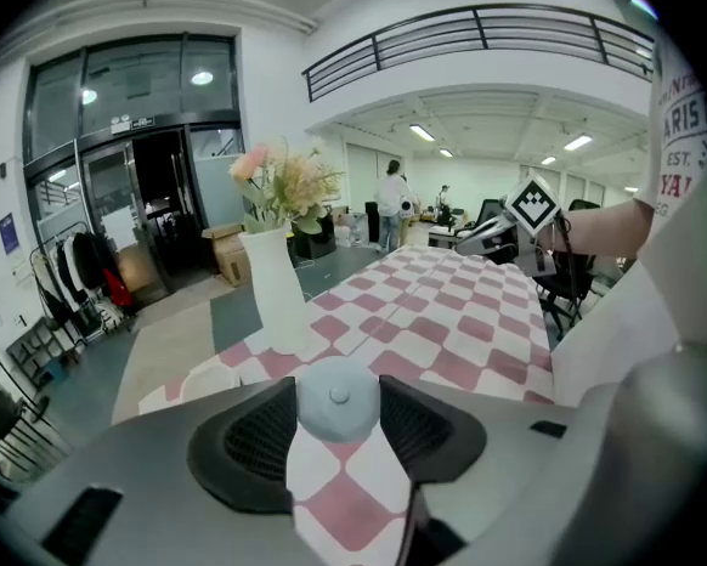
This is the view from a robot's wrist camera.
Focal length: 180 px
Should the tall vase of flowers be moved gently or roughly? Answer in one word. Gently
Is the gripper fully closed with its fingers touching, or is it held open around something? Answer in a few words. Open around an object
Please determine how far apart the spot located at 338,401 and point 202,340 are. I need it in meters. Just the number. 1.86
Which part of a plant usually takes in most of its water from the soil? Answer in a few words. The roots
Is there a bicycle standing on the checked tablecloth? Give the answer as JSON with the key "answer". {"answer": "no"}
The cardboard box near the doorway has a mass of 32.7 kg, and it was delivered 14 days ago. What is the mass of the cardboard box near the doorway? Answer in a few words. 32.7 kg
